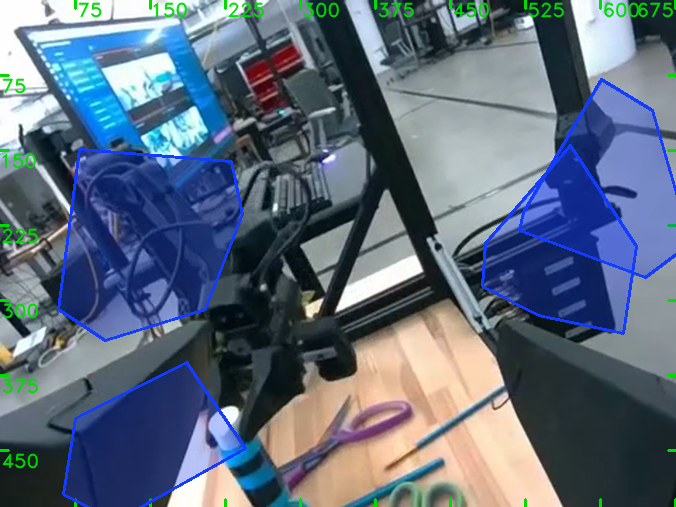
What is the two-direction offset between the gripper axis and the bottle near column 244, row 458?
Left 6.9 cm and down 22.4 cm.
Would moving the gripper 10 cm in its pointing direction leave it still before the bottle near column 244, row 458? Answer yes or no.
Yes.
